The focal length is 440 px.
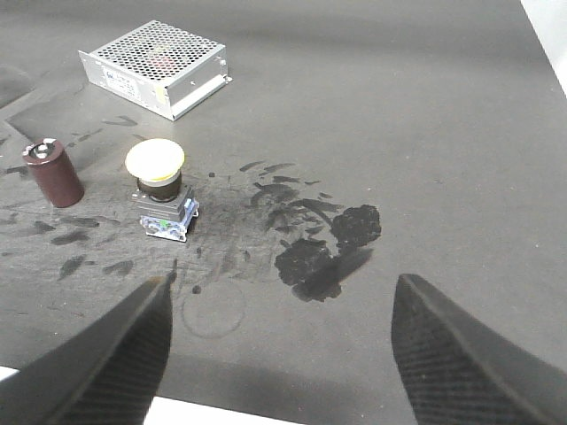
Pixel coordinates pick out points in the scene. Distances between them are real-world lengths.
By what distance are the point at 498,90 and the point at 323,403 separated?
0.397m

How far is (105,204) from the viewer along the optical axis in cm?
37.0

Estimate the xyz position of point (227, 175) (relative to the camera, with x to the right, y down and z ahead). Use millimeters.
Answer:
(-50, -20, 395)

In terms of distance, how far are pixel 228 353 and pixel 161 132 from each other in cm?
24.1

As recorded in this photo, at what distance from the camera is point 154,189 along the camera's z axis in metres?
0.306

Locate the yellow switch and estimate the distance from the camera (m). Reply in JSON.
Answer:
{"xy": [158, 181], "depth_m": 0.297}

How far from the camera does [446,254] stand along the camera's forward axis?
0.338m

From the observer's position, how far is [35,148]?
34.1 cm

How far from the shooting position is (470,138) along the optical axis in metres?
0.434

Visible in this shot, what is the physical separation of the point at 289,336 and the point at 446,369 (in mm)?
214

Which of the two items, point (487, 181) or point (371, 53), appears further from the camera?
point (371, 53)

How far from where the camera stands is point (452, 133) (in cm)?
43.9

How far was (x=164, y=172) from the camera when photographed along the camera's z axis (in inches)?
11.55

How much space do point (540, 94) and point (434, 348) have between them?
1.614 ft

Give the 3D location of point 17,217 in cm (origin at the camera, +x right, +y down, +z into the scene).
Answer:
(-21.5, 1.6, 36.0)

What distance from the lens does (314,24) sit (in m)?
0.600

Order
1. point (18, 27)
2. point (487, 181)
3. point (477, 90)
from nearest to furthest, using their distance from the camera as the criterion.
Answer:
point (487, 181) → point (477, 90) → point (18, 27)

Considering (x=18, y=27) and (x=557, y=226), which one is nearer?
(x=557, y=226)
